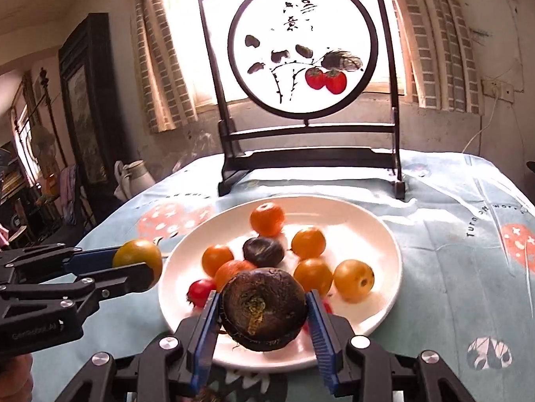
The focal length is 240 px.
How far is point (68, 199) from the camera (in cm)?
143.1
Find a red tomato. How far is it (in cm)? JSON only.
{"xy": [335, 78], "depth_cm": 34.1}
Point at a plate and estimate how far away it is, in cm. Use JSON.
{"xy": [355, 235], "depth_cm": 28.5}
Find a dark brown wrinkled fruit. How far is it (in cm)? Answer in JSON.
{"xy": [263, 302], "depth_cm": 10.7}
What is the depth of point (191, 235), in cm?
30.9
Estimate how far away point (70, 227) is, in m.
1.497
